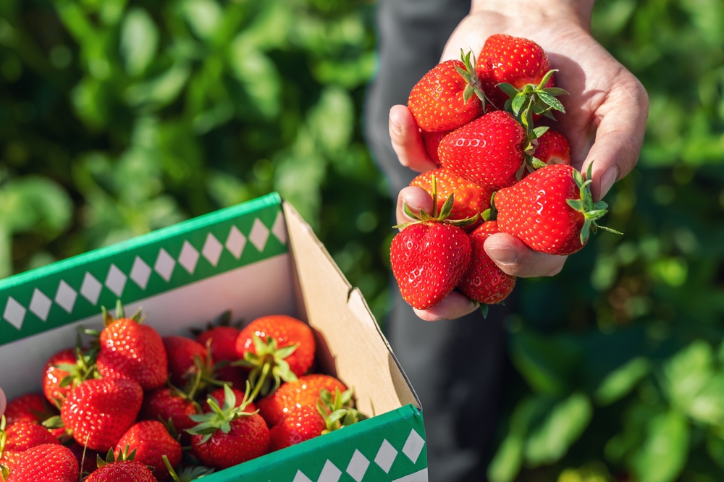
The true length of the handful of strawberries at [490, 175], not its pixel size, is 0.118 meters.
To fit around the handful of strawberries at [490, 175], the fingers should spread 0.082 meters.
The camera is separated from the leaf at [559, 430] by 0.707 meters.
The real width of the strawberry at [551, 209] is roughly 0.038 meters.
